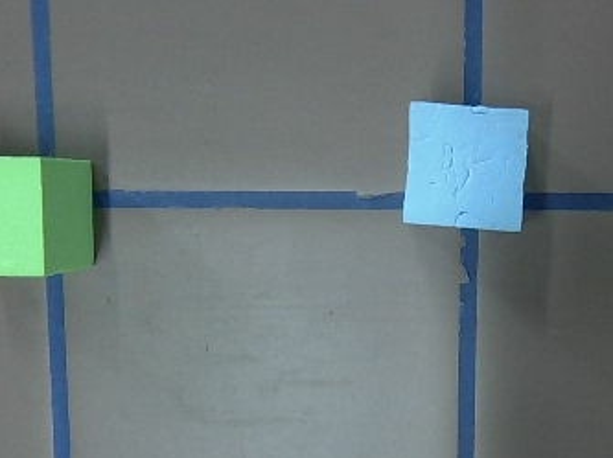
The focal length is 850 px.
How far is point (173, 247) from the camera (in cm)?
48.8
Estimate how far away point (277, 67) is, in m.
0.472
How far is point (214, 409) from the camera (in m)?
0.499
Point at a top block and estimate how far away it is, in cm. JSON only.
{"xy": [8, 216], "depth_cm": 43.0}
